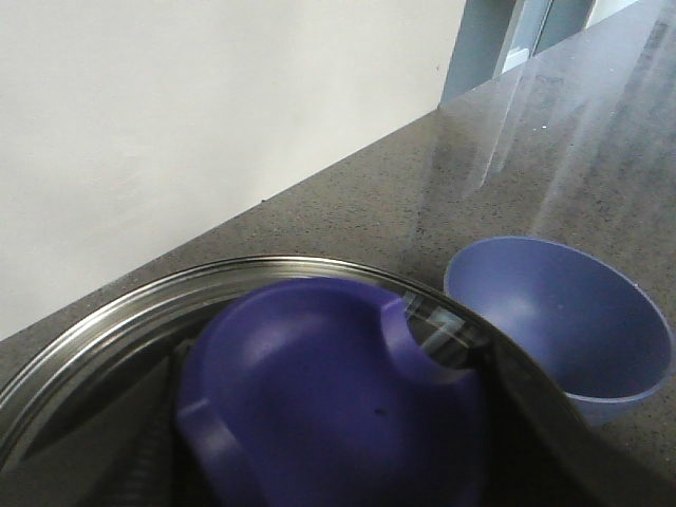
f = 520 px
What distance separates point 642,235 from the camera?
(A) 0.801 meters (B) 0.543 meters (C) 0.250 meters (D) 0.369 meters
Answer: B
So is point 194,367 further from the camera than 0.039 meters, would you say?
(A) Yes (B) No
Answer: A
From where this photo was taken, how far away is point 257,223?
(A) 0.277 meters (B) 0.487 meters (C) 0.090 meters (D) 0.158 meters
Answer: B
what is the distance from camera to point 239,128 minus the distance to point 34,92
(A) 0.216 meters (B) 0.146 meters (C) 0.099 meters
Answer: B
